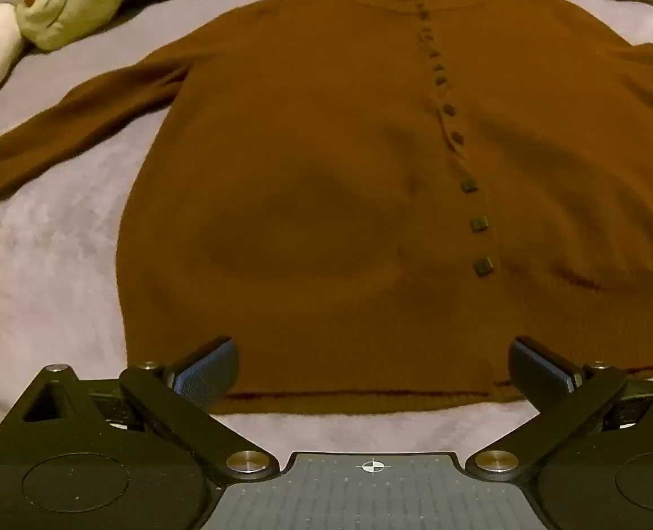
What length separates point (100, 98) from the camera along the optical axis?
366mm

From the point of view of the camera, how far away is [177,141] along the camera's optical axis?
0.322 metres

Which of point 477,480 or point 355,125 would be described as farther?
point 355,125

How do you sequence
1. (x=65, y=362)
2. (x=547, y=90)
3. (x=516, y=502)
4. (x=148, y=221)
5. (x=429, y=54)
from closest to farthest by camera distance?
(x=516, y=502), (x=65, y=362), (x=148, y=221), (x=547, y=90), (x=429, y=54)

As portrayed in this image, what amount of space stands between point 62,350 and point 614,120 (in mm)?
469

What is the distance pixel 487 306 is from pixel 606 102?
247mm

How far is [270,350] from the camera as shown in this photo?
231mm

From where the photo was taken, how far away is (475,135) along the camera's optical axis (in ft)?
0.914

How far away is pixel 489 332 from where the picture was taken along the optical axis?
21.7 centimetres

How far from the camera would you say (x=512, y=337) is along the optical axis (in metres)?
0.215

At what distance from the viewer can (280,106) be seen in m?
0.331

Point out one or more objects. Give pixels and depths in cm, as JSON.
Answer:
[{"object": "lilac fleece cover", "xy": [32, 272], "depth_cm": 28.2}, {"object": "brown buttoned cardigan", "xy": [347, 180], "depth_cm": 28.1}]

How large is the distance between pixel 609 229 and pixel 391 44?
27.4cm

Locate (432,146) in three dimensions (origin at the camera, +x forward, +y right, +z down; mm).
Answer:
(279, 73, -83)

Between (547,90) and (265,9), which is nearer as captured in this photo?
(547,90)

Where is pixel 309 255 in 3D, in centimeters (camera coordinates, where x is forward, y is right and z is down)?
(26.0, -1.1, -0.6)

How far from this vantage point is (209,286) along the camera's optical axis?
25.5 centimetres

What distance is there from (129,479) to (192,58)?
0.413 meters
